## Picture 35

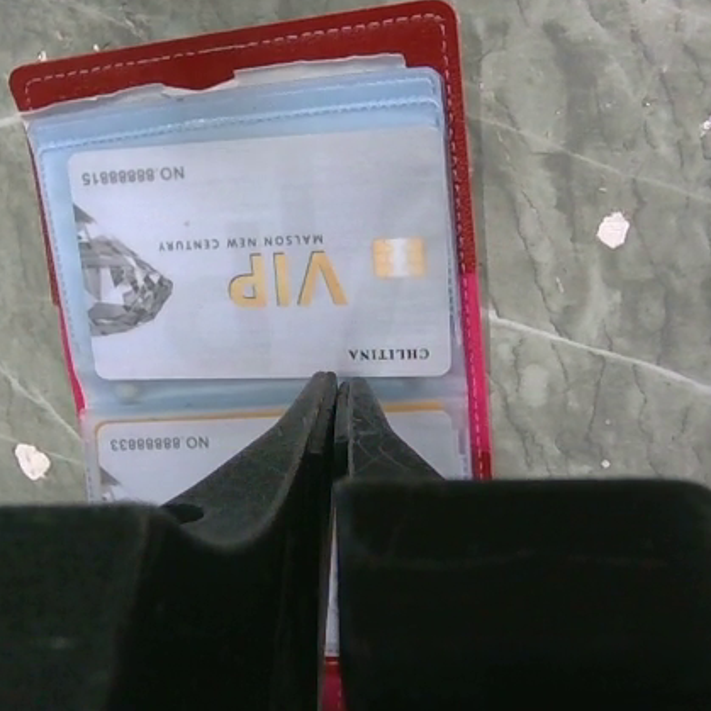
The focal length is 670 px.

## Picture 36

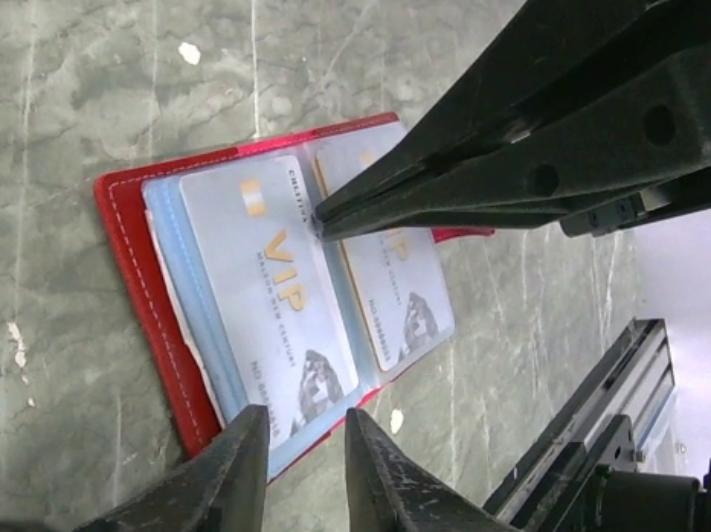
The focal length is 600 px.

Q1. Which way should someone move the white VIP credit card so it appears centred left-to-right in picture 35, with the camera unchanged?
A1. right

